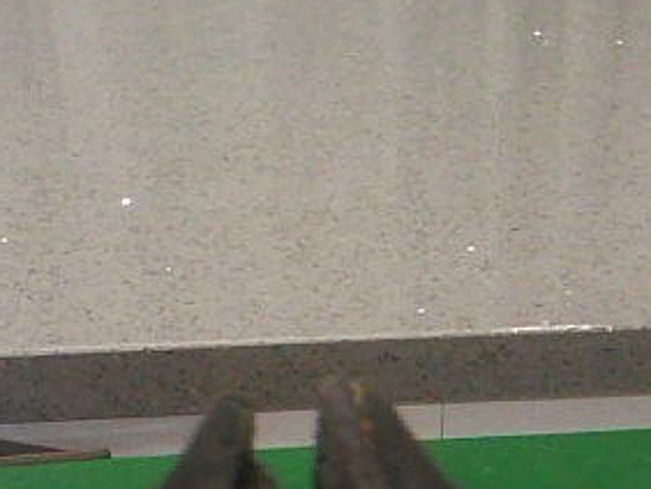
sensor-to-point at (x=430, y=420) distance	0.557 m
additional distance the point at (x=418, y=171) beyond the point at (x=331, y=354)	0.159 m
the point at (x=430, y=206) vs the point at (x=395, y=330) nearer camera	the point at (x=395, y=330)
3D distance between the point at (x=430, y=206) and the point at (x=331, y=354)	0.148 m
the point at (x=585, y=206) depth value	0.648 m
